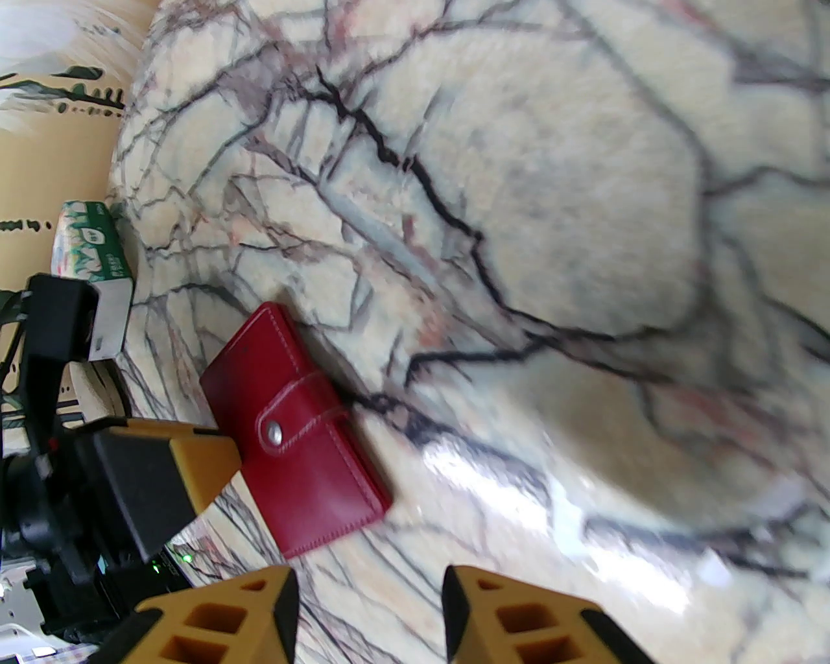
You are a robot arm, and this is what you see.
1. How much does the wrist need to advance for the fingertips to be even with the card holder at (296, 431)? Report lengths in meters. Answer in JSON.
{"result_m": 0.08}
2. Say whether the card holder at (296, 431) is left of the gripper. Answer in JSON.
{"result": true}
